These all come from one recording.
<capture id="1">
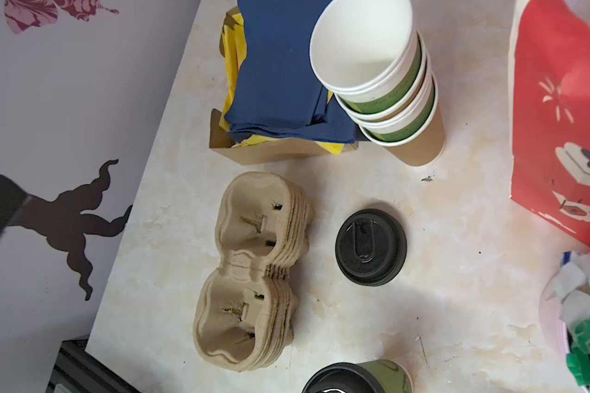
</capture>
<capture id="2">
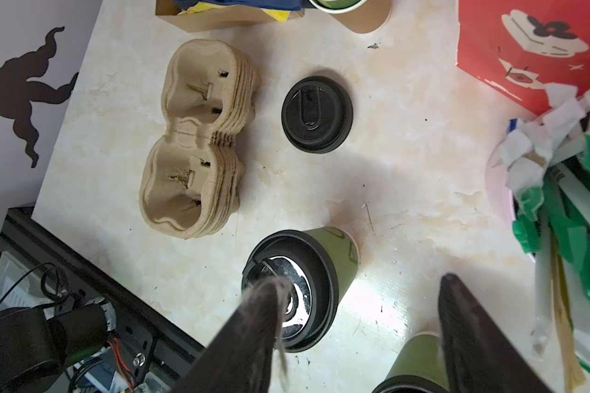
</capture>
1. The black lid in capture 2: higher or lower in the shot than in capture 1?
higher
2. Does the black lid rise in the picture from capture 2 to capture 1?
no
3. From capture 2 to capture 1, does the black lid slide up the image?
no
